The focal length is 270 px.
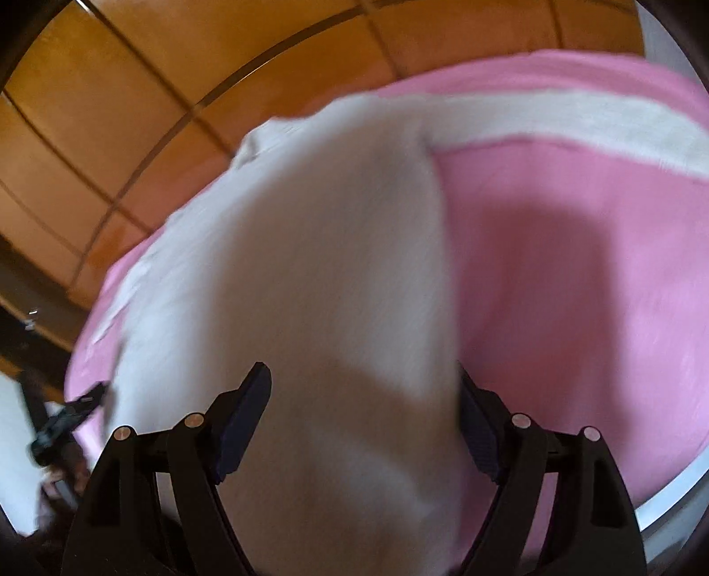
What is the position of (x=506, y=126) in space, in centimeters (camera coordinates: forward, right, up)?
(18.2, 13.4, 14.3)

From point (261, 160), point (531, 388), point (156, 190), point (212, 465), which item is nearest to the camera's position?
point (212, 465)

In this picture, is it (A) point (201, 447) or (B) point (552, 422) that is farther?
(B) point (552, 422)

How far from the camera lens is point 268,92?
399 millimetres

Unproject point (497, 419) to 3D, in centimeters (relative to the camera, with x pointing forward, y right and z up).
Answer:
(7.7, 5.0, -4.5)

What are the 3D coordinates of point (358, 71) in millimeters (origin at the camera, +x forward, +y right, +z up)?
(384, 9, 396)

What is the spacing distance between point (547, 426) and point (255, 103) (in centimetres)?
59.7

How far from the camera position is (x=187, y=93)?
0.355 metres

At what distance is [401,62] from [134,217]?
76.8cm

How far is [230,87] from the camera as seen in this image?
37.1 cm

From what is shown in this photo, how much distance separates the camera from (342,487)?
0.112 m

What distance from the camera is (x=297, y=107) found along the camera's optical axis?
17.09 inches

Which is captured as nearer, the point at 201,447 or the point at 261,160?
the point at 201,447

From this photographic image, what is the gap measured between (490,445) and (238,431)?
87mm

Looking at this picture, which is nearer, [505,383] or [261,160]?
[505,383]

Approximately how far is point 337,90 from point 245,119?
0.625 feet

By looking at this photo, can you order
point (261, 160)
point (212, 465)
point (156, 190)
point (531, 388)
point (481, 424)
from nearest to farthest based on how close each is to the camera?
point (212, 465) → point (481, 424) → point (531, 388) → point (261, 160) → point (156, 190)

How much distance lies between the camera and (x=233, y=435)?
0.251 feet

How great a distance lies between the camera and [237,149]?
0.489 metres

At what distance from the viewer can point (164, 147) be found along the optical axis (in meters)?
0.437

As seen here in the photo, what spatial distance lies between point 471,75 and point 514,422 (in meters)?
0.474

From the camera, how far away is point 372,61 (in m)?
0.366

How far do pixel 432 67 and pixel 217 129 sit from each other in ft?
1.447
